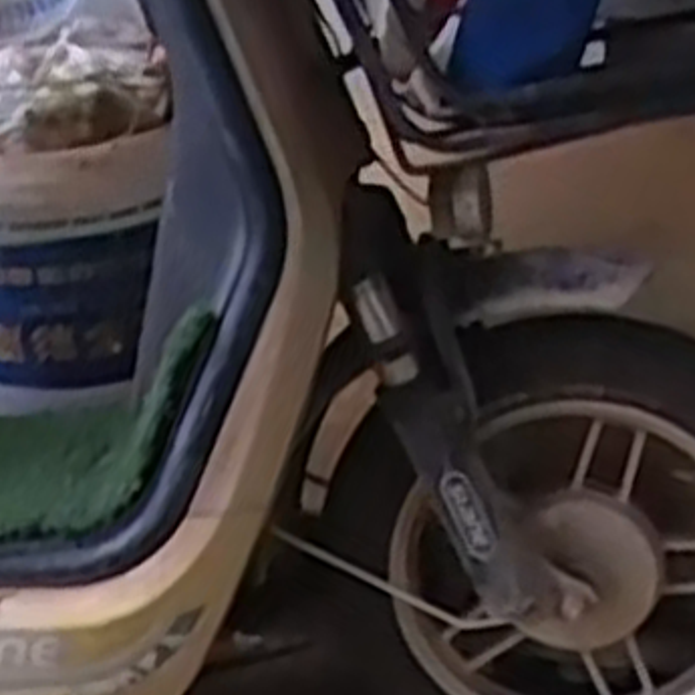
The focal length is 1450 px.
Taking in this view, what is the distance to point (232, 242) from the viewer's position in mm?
864

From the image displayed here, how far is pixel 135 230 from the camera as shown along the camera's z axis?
118.3 centimetres

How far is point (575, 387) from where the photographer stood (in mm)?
971

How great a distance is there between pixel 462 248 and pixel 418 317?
0.249ft

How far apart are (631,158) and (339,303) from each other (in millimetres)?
259

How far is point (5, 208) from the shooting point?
1.16 m

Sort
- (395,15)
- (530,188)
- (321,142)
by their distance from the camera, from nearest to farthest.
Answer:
(395,15) → (321,142) → (530,188)

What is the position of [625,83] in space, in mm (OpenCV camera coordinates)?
(175, -166, 916)

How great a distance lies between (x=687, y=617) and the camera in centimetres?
108.6

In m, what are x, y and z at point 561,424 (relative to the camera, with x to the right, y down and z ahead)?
(0.146, 0.052, 0.986)

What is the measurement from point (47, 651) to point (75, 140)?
43.9 centimetres

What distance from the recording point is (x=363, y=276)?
2.985 ft

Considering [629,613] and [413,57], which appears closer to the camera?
[413,57]

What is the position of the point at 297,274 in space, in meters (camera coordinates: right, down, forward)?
(-0.030, -0.043, 0.877)

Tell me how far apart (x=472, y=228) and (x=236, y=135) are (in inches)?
7.59

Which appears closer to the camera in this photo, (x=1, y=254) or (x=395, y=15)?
(x=395, y=15)

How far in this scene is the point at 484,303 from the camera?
3.092ft

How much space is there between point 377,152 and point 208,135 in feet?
0.44

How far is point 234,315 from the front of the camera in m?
0.87

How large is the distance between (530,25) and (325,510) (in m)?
0.52

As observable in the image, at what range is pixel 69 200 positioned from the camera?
116.3cm

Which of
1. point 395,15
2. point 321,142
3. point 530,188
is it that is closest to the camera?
point 395,15
